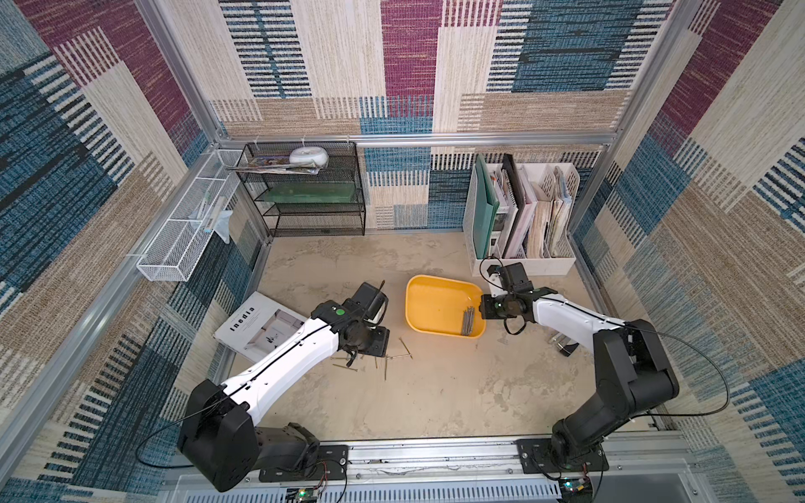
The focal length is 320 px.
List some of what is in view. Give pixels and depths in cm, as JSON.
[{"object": "green folder", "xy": [486, 202], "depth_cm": 86.8}, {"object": "white round object on shelf", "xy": [318, 156], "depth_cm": 89.7}, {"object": "black wire mesh shelf", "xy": [297, 188], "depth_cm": 107.2}]
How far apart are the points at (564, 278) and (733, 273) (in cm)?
45.7
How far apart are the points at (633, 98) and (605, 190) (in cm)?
27.9
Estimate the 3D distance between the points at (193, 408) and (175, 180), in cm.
61.7
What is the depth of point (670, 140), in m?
0.788
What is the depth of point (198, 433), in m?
0.430
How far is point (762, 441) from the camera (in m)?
0.605
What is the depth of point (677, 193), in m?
0.769
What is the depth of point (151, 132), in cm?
71.5
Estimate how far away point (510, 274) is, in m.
0.762
